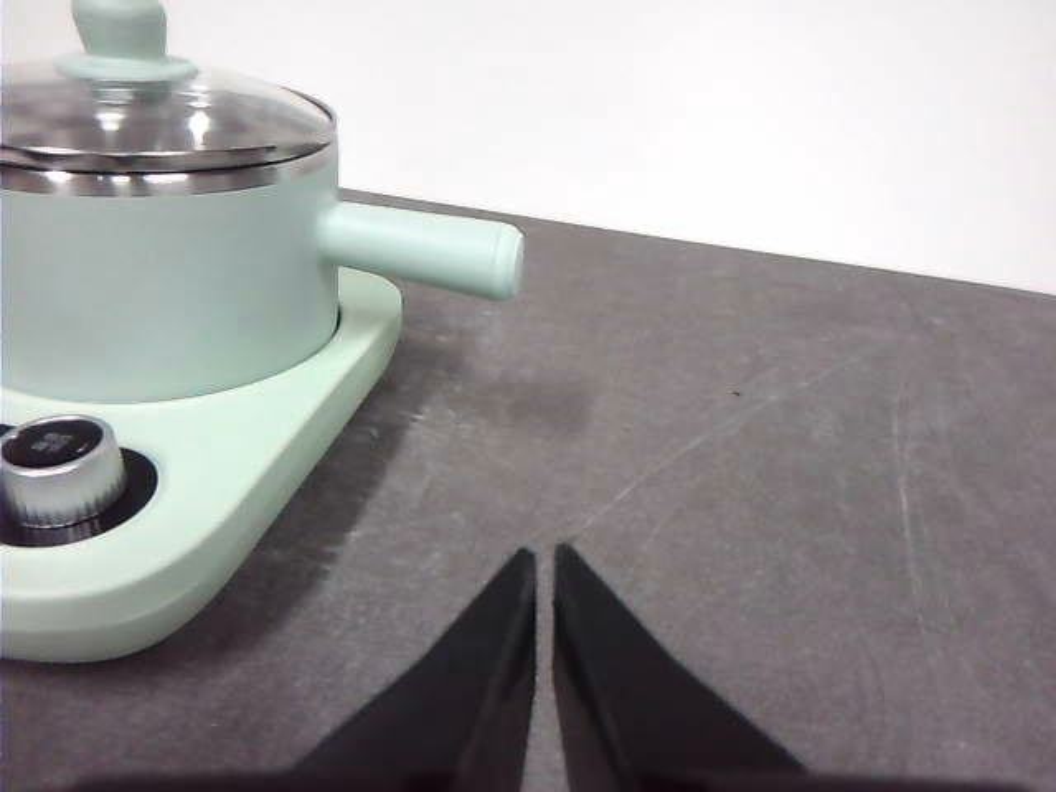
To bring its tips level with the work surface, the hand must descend 0.130 m.
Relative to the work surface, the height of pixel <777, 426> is 0.000 m.
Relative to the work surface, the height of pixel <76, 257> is 0.114 m.
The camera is 0.218 m above the work surface.
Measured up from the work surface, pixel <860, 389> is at 0.000 m.
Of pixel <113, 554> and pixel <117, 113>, pixel <117, 113> is higher.
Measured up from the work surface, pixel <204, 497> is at 0.056 m.
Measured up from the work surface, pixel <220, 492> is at 0.056 m.
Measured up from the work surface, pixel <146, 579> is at 0.053 m.
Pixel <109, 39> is 0.175 m above the work surface.
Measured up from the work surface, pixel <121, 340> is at 0.083 m.
